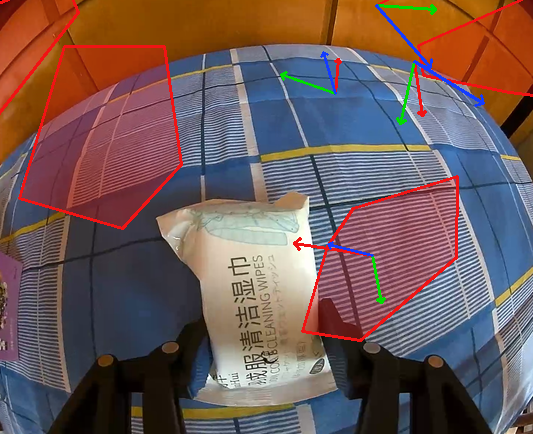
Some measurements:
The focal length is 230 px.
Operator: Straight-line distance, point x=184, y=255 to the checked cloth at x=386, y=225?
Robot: About 4.7 inches.
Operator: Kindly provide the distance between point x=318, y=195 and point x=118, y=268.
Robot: About 5.4 inches.
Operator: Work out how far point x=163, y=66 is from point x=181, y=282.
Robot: About 11.0 inches.
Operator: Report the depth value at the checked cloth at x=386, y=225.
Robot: About 5.2 inches.
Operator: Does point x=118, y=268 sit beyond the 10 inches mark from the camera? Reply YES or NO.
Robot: NO.
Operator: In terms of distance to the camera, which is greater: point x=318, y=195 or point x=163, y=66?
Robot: Point x=163, y=66.
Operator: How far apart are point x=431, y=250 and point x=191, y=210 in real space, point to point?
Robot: About 5.9 inches.
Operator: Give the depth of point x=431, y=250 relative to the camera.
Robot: About 4.9 inches.
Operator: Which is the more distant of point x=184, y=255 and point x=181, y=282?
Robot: Point x=181, y=282.
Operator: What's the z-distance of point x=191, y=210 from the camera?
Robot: About 3.9 inches.
